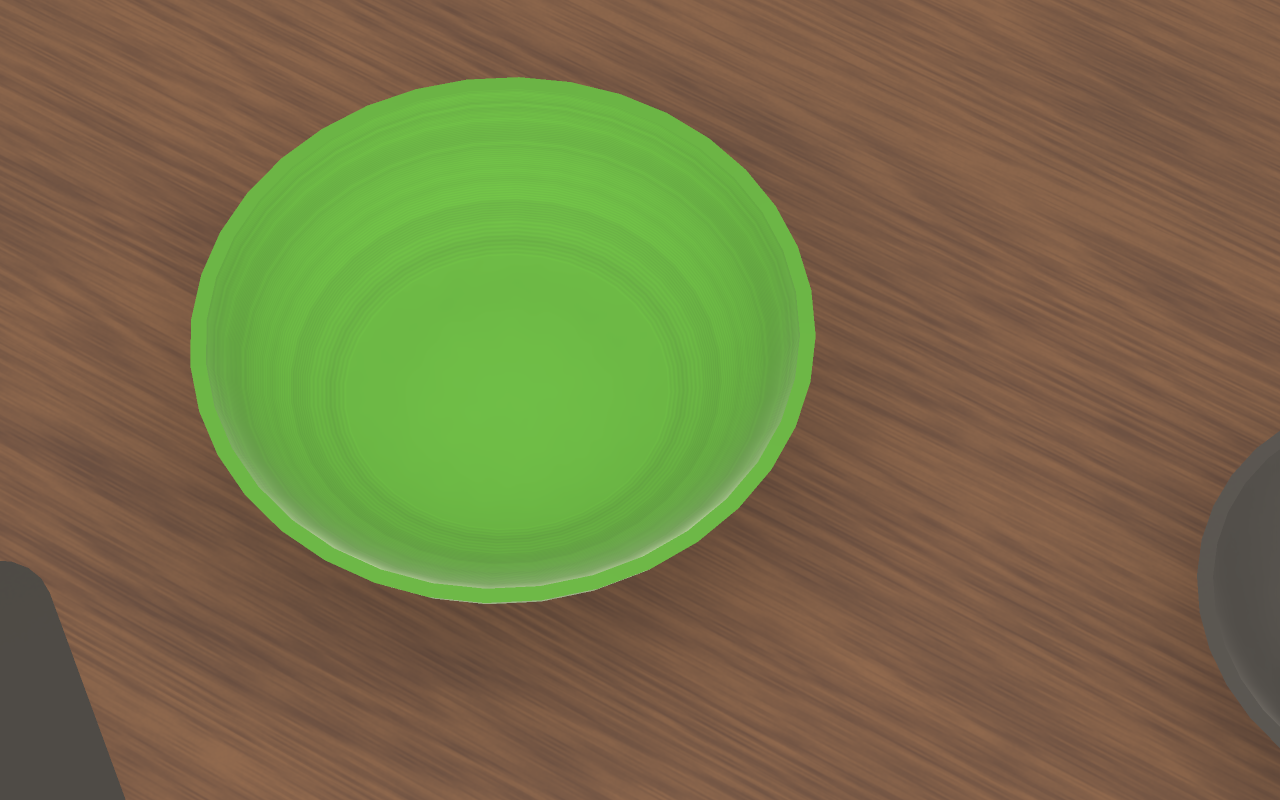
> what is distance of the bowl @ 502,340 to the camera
Roughly 27.3 inches.
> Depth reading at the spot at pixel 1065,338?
The spot at pixel 1065,338 sits about 27.5 inches away.
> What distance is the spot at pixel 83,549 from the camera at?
About 26.6 inches from the camera.
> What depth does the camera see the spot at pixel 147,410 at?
It's roughly 27.2 inches from the lens.
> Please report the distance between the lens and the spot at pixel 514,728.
It's 25.7 inches away.
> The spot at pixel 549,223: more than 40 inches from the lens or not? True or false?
false
